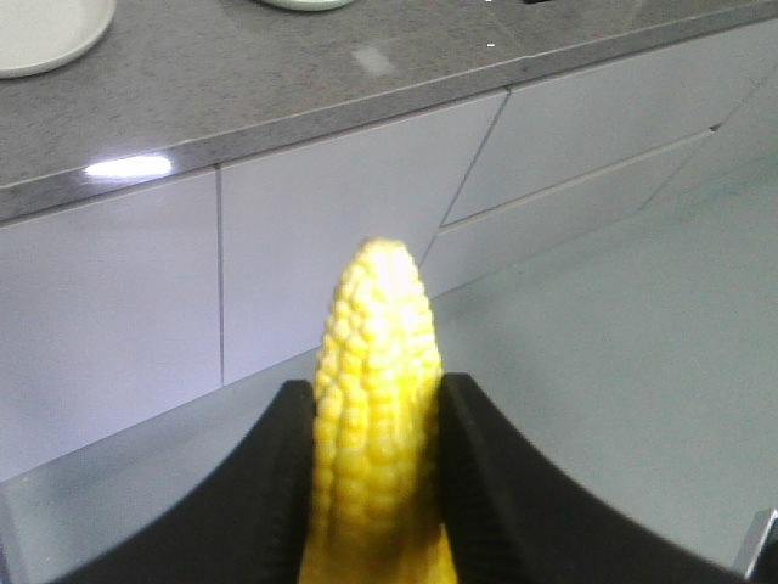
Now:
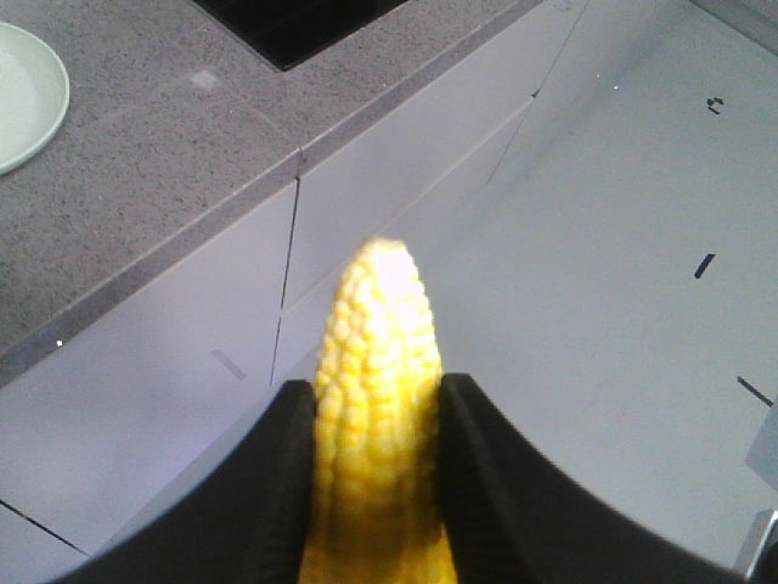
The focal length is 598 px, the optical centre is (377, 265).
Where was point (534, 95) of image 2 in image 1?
[713, 128]
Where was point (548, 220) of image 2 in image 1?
[687, 274]
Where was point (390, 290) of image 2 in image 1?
moved
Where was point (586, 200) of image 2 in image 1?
[733, 268]
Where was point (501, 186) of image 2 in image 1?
[648, 228]
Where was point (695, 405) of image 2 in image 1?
out of view
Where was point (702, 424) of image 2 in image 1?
out of view
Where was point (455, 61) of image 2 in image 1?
[656, 46]
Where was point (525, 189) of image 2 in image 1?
[672, 238]
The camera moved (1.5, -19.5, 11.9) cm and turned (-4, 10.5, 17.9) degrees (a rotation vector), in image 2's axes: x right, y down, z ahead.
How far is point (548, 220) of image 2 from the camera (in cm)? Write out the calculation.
Match in image 1: (687, 274)
Lens distortion: small
Corrected for the turn = (687, 274) rotated by (4, -10.5, -17.9) degrees = (544, 160)
Shift in y = 160 - 220 = -60 px
Pixels from centre = 160 - 265 = -105 px
Depth = (focal length × move down - pixels from centre × move ahead) / shift = (598 × (-19.5) - (-105) × 11.9) / (-60) = (-11661 - (-1249.5)) / (-60) = -10411.5 / (-60) = 173.5 cm
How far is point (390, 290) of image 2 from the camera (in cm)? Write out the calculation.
Match in image 1: it moved, so can't triangulate
Depth by eye ≈ 11.6 cm
